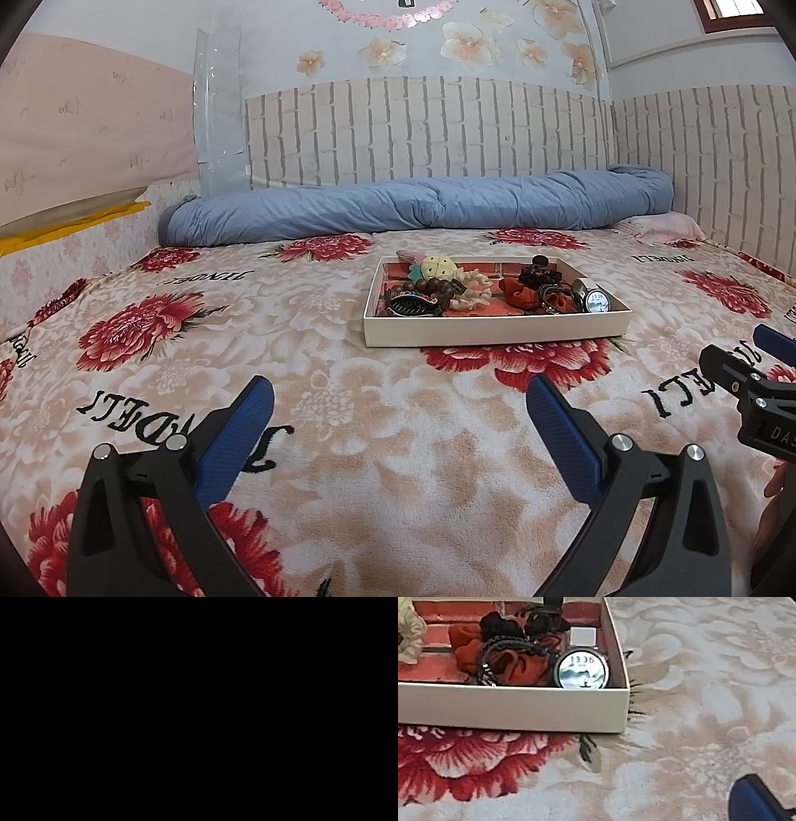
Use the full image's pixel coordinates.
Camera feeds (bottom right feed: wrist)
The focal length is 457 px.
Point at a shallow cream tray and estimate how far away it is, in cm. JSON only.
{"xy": [427, 709], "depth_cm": 31.6}
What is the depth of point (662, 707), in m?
0.34
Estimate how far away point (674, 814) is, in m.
0.23
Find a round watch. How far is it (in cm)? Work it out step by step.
Position in the image: (583, 670)
Edge pixels: (553, 668), (609, 668)
Apparent size = 609 − 553 = 56 px
Physical size ≈ 4.2 cm
Depth = focal length × physical size ÷ apparent size = 457 × 4.2 ÷ 56 = 34.3 cm
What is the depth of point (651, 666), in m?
0.41
